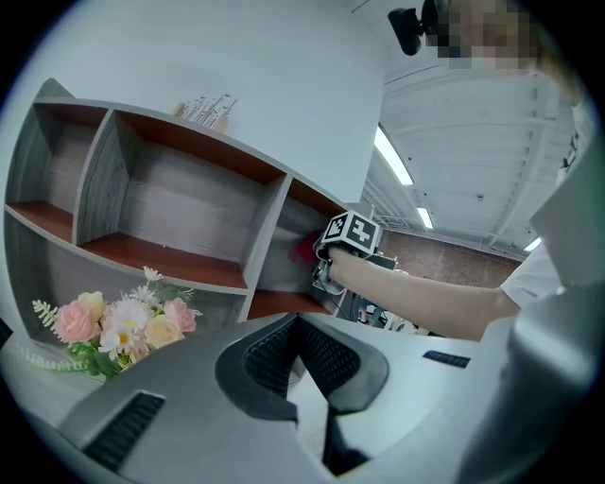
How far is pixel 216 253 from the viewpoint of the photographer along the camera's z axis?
0.995ft

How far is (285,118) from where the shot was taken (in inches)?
12.31

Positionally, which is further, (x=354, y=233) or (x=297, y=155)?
(x=297, y=155)

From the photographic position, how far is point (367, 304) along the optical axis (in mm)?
2669

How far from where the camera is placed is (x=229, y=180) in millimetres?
287

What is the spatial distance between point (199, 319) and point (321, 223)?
0.443 metres

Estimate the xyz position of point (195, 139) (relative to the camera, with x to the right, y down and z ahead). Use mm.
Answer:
(-165, -160, 161)

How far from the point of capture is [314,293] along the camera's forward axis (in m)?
0.458

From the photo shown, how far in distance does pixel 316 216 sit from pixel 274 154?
0.213 metres

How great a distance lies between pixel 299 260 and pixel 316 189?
0.780 ft

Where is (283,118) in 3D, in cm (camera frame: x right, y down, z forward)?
(-5.0, -33.2, 30.9)

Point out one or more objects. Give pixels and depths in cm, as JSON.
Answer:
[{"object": "cloth", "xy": [304, 248], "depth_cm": 41.7}]

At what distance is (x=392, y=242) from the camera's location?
199.75 inches

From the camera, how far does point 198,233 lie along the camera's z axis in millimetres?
276

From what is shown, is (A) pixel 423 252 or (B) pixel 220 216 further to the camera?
(A) pixel 423 252

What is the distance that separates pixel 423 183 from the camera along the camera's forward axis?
2.265 meters

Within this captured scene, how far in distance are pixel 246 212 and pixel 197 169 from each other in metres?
0.147

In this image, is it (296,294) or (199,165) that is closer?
(199,165)
